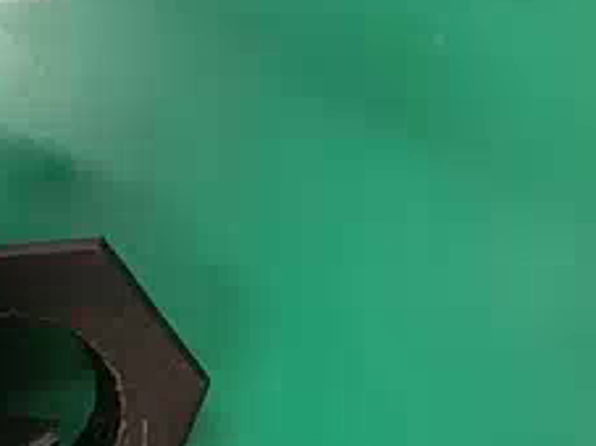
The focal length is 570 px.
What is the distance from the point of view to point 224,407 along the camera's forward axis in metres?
0.212

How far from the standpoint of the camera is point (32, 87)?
0.196 metres

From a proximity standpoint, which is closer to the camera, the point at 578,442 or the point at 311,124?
the point at 311,124

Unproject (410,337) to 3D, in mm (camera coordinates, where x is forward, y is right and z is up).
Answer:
(250, 50, -51)

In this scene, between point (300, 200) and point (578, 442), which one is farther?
point (578, 442)

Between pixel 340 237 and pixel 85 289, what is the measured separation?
0.118m

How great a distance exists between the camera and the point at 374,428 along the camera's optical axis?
23.8 centimetres

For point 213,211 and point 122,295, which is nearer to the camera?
point 122,295

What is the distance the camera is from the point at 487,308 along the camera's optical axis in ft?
0.884

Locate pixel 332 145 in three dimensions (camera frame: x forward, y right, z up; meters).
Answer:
(0.243, 0.015, 0.033)

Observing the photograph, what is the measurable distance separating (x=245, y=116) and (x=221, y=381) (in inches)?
4.03

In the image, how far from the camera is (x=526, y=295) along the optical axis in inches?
11.08

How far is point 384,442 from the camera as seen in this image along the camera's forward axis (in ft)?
0.786

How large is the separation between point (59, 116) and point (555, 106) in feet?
0.823

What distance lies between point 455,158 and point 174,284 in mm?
146

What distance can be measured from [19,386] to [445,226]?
0.598 ft

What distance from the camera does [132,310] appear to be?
151 millimetres

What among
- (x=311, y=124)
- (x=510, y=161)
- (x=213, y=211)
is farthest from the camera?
(x=510, y=161)

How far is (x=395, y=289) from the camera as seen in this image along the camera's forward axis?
0.249 meters

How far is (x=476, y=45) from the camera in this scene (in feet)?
0.933

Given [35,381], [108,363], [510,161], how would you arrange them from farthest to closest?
[510,161] → [35,381] → [108,363]

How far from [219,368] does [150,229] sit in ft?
0.186

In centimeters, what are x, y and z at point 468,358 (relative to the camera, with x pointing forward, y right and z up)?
(26.2, 8.0, -6.3)
